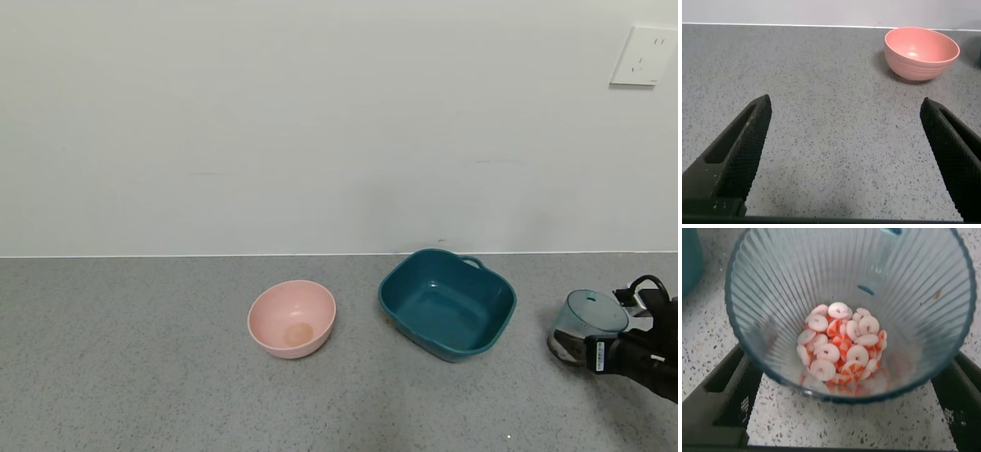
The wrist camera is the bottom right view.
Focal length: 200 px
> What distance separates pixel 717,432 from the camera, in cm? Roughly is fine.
about 6 centimeters
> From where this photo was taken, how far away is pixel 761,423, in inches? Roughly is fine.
about 6 inches
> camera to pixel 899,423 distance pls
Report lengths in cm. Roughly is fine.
about 16 centimeters
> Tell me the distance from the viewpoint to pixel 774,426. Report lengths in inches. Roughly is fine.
about 6 inches
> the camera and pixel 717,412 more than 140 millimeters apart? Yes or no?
no
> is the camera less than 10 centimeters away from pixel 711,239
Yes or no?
no
